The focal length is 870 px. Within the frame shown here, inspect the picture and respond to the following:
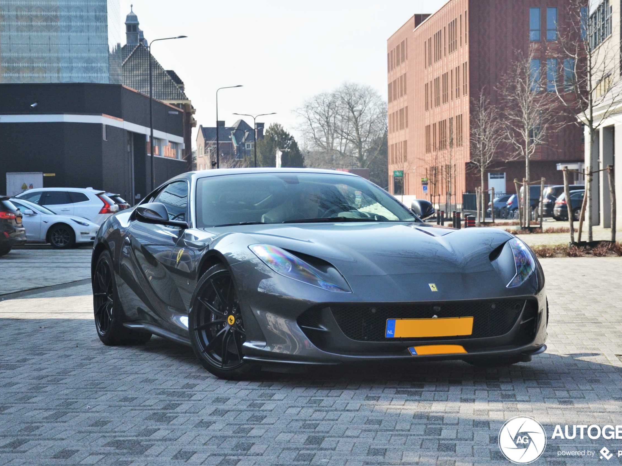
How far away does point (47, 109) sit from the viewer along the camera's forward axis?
161ft

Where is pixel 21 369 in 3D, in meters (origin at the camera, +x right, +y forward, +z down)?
(-1.96, 5.95, 0.93)

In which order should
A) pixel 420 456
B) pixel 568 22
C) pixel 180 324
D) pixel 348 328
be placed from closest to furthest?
pixel 420 456, pixel 348 328, pixel 180 324, pixel 568 22

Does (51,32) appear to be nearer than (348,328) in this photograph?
No

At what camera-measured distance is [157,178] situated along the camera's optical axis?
62.4m

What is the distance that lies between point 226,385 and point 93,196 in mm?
19676

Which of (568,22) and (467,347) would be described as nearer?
(467,347)

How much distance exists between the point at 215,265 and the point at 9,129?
45.5m

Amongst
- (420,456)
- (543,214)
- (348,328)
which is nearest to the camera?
(420,456)

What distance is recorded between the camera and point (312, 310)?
4.86 metres

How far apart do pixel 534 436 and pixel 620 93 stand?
2728cm

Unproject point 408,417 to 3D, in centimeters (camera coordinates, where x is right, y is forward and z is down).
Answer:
(48, 431, 92)

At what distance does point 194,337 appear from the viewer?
217 inches

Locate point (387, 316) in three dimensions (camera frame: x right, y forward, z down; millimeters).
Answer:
(426, 4846, 467)

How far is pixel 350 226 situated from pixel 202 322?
1.15 m

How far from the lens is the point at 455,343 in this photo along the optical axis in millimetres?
4930

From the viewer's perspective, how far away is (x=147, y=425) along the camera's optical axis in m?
4.26

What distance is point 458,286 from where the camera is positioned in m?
4.89

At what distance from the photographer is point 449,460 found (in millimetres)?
3562

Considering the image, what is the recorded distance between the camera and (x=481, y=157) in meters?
43.9

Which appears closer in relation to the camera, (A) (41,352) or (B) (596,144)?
(A) (41,352)

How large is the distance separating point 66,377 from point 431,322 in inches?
94.3

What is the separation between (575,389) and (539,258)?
13.6m
